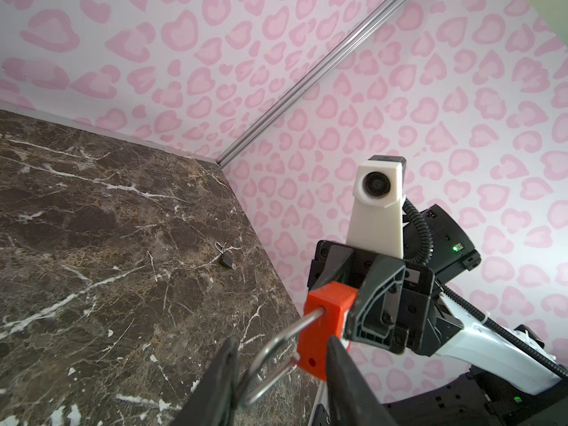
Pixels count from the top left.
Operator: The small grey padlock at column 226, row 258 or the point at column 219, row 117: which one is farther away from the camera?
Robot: The point at column 219, row 117
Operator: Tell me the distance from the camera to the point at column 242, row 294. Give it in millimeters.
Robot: 578 millimetres
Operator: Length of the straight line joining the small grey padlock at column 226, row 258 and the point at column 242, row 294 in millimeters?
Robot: 89 millimetres
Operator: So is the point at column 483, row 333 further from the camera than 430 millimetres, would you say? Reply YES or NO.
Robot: NO
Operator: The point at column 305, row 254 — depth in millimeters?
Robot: 833 millimetres
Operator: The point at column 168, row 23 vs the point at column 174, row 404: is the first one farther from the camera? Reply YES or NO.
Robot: YES
